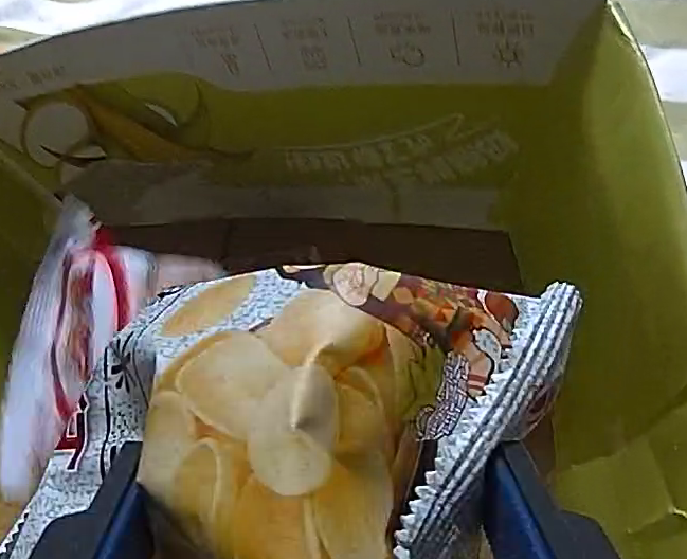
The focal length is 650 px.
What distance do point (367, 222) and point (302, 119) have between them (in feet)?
0.201

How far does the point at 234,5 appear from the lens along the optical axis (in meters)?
0.203

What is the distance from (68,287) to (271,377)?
13.0 cm

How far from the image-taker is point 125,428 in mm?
123

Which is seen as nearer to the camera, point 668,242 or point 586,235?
point 668,242

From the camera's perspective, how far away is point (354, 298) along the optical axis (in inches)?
4.46

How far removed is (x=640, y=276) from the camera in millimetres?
148

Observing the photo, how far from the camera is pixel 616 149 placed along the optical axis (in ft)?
0.531

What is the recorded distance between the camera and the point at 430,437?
0.349 feet

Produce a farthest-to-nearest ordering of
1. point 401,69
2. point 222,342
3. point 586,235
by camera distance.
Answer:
point 401,69 → point 586,235 → point 222,342

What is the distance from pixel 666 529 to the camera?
0.119 m

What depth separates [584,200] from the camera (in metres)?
0.182

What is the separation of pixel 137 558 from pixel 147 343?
0.136 ft

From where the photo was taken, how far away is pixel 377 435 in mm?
99

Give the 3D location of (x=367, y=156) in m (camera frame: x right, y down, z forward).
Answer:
(0.010, -0.048, 0.251)

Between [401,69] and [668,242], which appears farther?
[401,69]

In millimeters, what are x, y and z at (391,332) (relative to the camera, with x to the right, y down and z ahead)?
(8, 9, 109)

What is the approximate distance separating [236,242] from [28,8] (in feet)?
2.300

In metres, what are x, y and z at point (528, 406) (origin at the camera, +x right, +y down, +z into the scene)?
(0.034, 0.023, 0.115)

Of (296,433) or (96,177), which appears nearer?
(296,433)

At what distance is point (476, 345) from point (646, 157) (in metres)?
0.072

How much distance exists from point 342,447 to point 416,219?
190mm

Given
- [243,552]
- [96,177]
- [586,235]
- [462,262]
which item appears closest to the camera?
[243,552]
